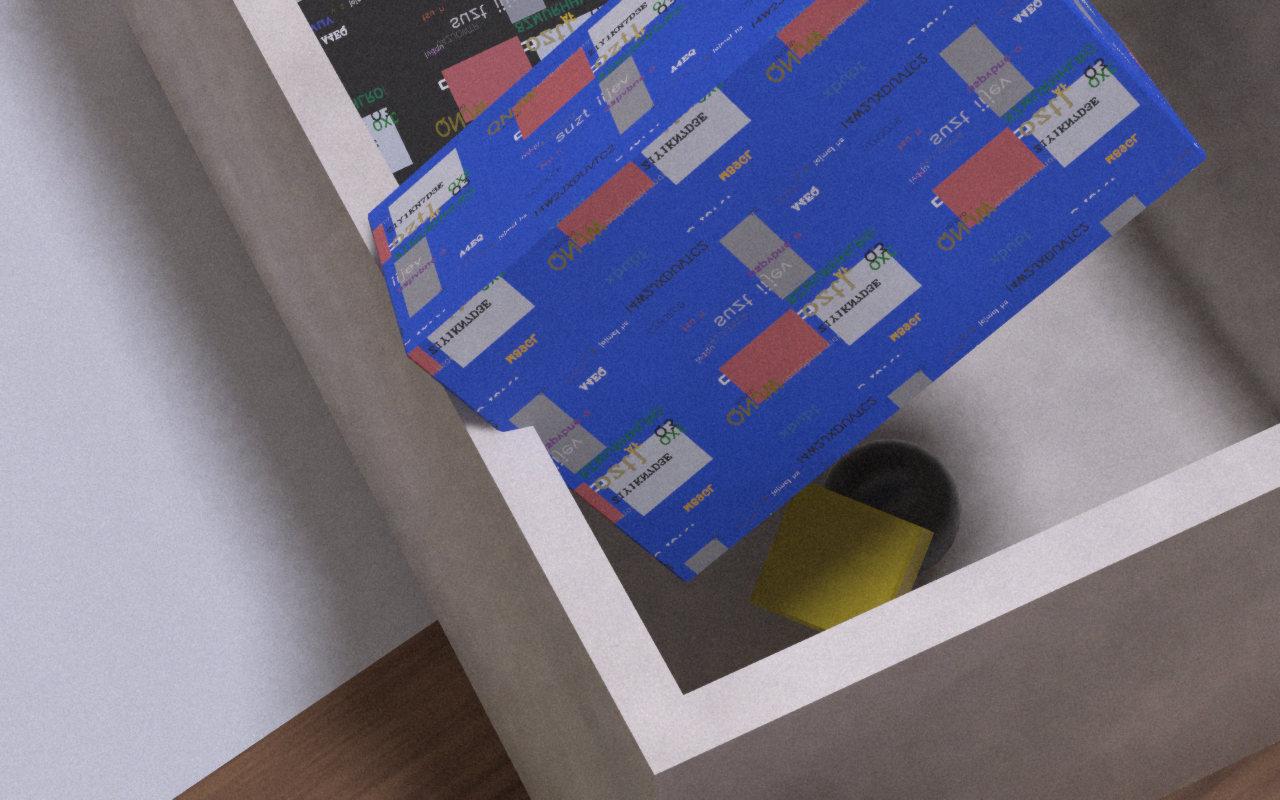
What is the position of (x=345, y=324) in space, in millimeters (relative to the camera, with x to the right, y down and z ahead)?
(-77, -20, 793)

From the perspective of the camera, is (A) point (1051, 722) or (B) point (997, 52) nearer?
(B) point (997, 52)

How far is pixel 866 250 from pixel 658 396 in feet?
0.191

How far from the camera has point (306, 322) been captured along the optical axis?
86.0cm

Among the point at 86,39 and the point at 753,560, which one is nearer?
the point at 753,560

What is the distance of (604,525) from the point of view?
86.5 cm

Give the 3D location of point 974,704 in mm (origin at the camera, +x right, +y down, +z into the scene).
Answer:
(77, 71, 698)

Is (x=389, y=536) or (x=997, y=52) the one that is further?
(x=389, y=536)

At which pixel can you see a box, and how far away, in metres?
(761, 233), 0.672 metres

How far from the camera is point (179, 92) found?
91.6 cm

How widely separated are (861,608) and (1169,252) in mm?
183

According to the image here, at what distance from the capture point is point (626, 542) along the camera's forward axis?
2.827ft

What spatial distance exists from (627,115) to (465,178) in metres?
0.050

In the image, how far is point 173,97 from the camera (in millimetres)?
934

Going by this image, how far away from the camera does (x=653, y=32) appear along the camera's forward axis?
678mm

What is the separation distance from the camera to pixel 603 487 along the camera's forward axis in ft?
2.304

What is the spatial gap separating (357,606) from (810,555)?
5.57 inches

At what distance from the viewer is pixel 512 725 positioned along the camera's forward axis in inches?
31.57
